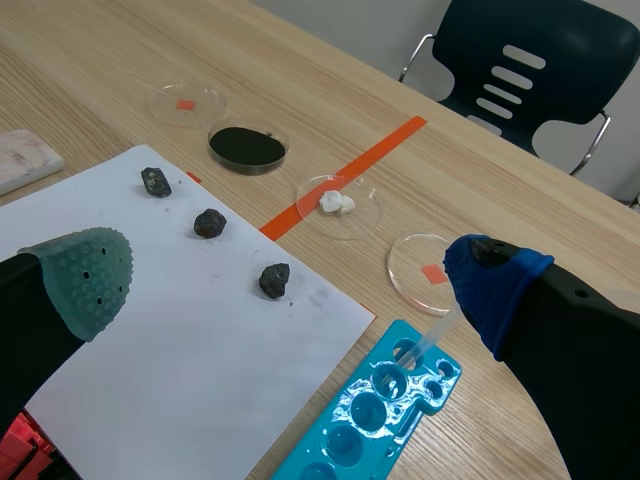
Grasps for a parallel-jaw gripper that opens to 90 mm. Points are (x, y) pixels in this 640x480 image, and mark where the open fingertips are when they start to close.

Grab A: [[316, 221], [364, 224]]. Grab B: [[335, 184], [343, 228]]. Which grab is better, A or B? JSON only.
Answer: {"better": "B", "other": "misses"}

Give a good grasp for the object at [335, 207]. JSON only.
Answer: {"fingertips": [[300, 205], [370, 206]]}

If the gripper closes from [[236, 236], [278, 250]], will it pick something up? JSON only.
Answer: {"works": false, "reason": "misses"}

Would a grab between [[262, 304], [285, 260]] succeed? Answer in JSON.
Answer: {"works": true}

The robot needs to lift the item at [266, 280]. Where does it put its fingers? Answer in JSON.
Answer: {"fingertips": [[249, 275], [299, 289]]}

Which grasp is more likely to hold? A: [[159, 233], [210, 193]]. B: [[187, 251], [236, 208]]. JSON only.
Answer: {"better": "B", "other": "misses"}

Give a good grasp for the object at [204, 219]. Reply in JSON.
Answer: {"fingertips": [[179, 215], [240, 239]]}

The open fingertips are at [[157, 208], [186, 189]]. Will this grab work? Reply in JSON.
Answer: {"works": false, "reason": "misses"}

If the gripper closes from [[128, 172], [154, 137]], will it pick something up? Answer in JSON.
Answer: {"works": false, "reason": "misses"}

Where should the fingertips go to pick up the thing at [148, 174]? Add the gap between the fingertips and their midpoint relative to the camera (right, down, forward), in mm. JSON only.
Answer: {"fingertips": [[148, 210], [164, 167]], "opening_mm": 59, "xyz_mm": [-161, -47, 370]}

